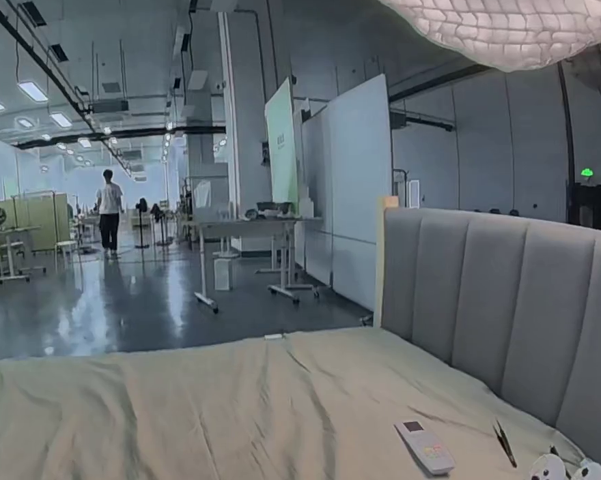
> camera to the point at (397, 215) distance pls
110.2 centimetres
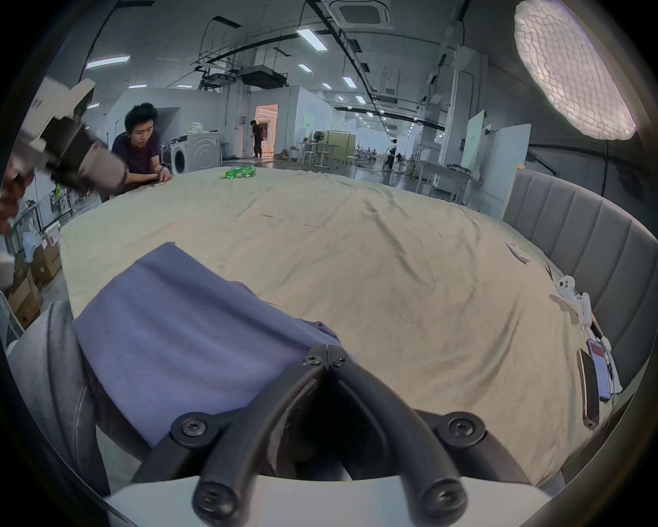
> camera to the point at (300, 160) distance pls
565.7 centimetres
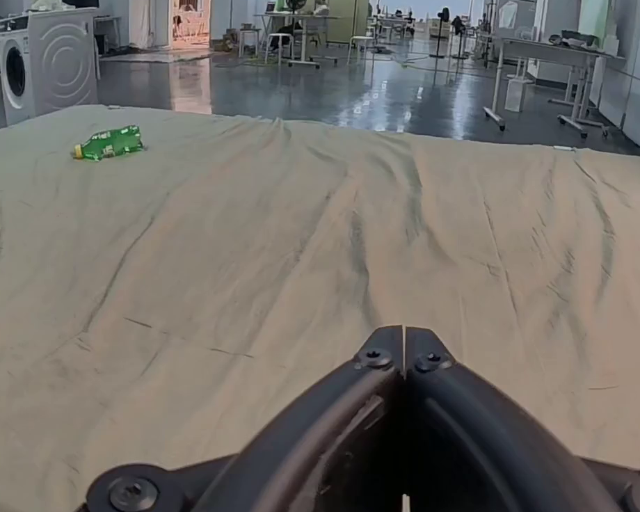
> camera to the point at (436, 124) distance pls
290.5 centimetres
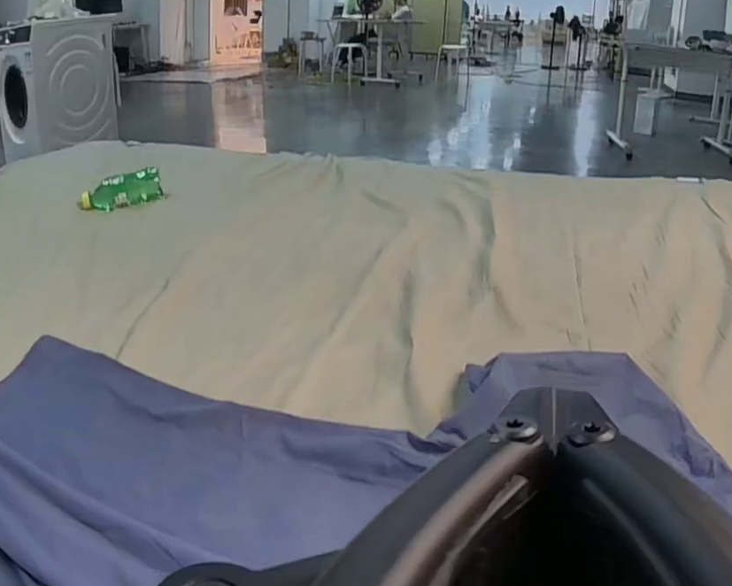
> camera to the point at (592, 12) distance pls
567.0 centimetres
